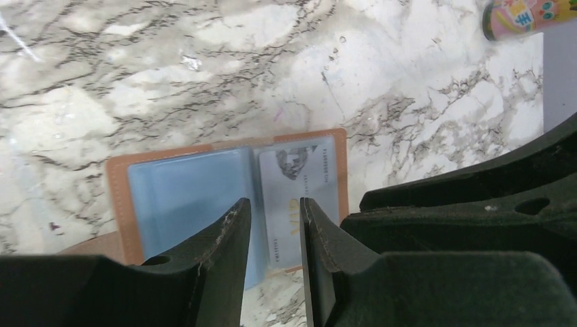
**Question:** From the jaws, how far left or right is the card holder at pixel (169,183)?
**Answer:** Left: 6.2 centimeters.

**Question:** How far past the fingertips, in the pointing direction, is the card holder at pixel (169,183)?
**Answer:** 2.0 centimeters.

